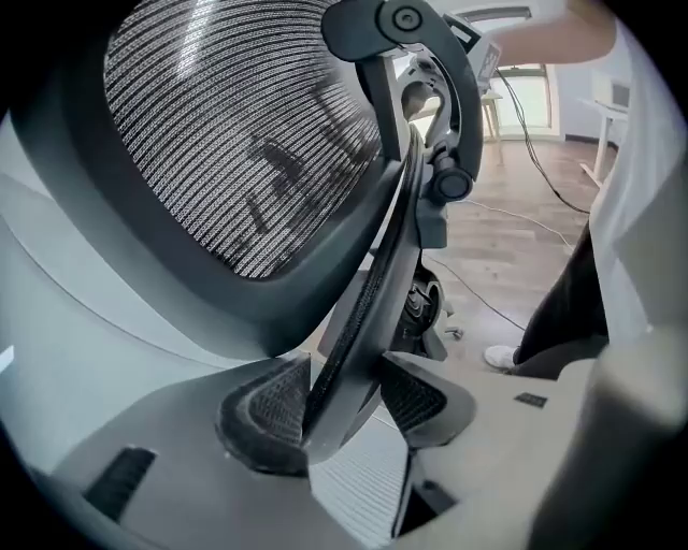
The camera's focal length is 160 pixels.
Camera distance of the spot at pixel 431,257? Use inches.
The camera is 48.3 in from the spot at pixel 431,257.
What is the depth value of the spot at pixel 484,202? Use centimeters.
It's about 116.7 cm away.
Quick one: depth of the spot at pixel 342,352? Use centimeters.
I'd say 8.1 cm.
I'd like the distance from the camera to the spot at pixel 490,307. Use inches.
The depth is 32.2 in.
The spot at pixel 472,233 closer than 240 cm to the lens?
yes
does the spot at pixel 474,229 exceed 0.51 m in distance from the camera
yes
